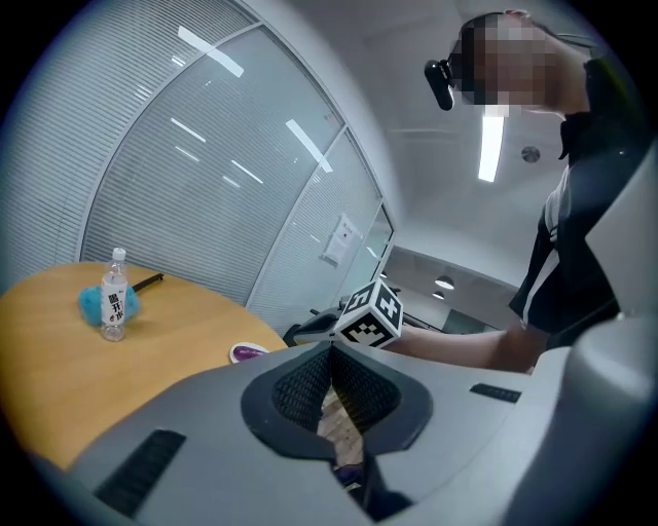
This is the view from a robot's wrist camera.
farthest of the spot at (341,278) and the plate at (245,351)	the spot at (341,278)
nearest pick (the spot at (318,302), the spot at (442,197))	the spot at (318,302)
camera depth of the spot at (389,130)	1.62 meters
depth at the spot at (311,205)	1.23 meters
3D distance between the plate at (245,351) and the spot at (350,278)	1.74 meters
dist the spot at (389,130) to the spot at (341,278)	2.08 meters
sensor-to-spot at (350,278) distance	2.07 meters
